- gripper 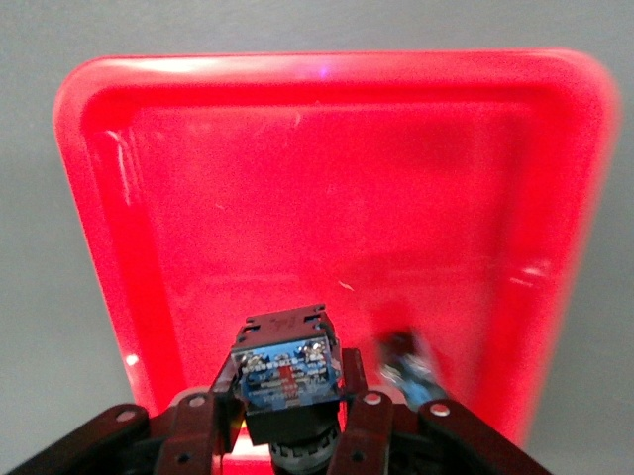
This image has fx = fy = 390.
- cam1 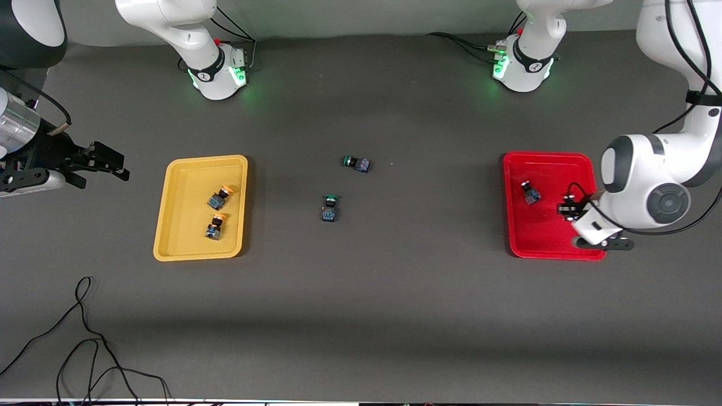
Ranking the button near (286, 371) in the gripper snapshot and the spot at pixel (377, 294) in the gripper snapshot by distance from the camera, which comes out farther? spot at pixel (377, 294) in the gripper snapshot
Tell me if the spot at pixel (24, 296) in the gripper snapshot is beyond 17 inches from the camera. No.
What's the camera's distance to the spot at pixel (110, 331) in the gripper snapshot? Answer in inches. 10.5
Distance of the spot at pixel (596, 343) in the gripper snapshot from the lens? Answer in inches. 10.1
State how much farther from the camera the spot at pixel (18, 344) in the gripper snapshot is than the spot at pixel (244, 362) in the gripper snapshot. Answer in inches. 5.6
